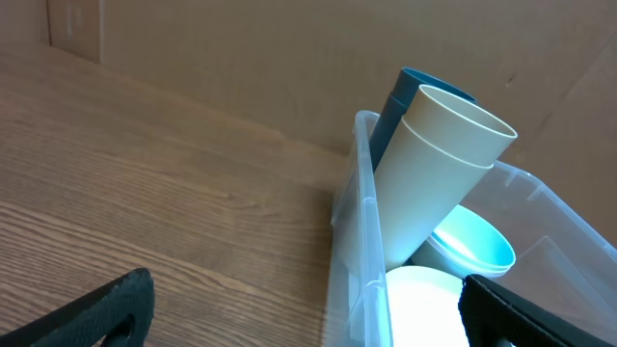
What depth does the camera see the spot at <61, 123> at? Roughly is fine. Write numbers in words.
Forty centimetres
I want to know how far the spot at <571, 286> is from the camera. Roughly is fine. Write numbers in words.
Thirty-four centimetres
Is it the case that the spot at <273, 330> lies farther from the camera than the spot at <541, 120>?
No
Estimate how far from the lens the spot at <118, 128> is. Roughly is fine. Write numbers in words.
Forty-four centimetres
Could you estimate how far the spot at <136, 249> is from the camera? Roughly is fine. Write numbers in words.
Twenty-eight centimetres
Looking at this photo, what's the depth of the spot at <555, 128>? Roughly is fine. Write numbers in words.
Fifty-six centimetres
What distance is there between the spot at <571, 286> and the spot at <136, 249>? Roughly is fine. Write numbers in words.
Forty-five centimetres
